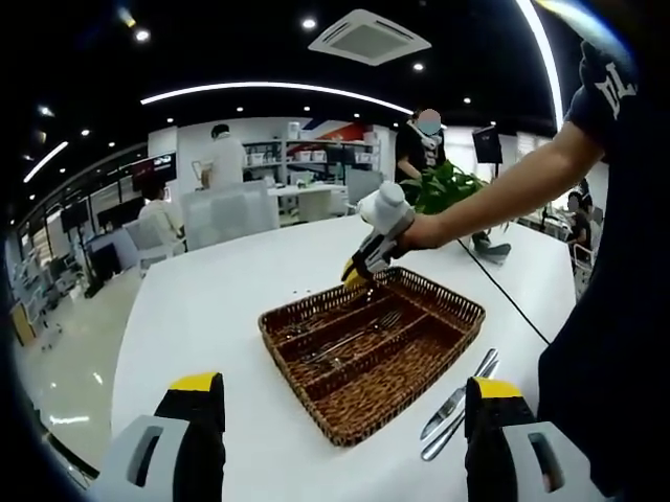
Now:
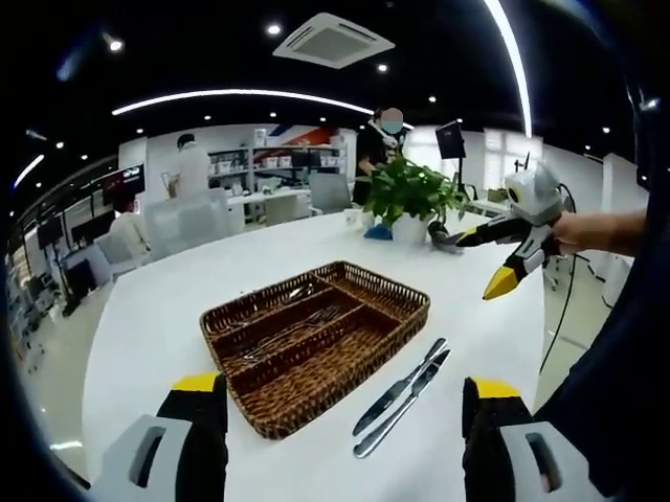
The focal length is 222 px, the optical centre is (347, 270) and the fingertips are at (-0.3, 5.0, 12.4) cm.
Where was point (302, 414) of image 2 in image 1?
[373, 422]
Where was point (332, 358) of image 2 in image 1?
[398, 365]
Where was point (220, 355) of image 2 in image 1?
[285, 359]
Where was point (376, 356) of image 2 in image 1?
[443, 365]
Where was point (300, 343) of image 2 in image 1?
[372, 351]
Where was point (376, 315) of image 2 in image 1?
[439, 325]
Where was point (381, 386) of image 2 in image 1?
[443, 393]
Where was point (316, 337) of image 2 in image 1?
[385, 345]
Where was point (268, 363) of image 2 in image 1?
[341, 370]
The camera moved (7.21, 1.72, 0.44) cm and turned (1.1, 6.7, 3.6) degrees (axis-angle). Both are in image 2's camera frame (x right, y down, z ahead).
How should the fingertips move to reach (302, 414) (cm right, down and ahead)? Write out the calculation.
Same point in image 1: (373, 422)
Lens distortion: too large to triangulate
Depth ≈ 20.1 cm
Right of the camera ≈ -5.0 cm
Down from the camera ≈ 15.7 cm
From the fingertips = (right, down, depth) - fingertips = (-5.0, 15.7, 20.1) - (-0.3, 5.0, 12.4) = (-4.7, 10.7, 7.7) cm
Would the fingertips close on that exact spot? no
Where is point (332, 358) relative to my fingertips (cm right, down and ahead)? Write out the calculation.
Same point in image 1: (398, 365)
Lens distortion: too large to triangulate
Depth ≈ 31.1 cm
Right of the camera ≈ -2.3 cm
Down from the camera ≈ 13.0 cm
From the fingertips = (right, down, depth) - fingertips = (-2.3, 13.0, 31.1) - (-0.3, 5.0, 12.4) = (-2.0, 8.0, 18.7) cm
Would the fingertips close on that exact spot? no
